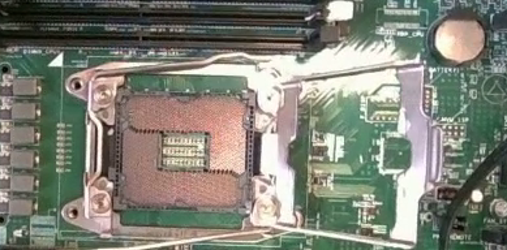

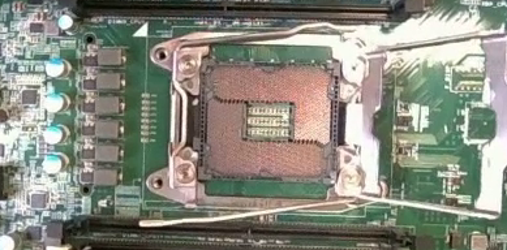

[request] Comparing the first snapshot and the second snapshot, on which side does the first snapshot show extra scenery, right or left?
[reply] right
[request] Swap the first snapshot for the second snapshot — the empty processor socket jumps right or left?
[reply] right
